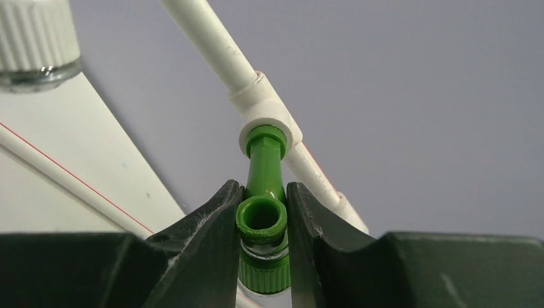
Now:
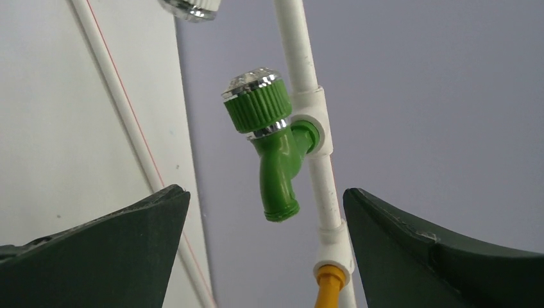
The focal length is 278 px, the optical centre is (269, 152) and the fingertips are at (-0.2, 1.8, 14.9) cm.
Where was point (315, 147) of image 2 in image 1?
[286, 145]
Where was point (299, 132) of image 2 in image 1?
[256, 146]
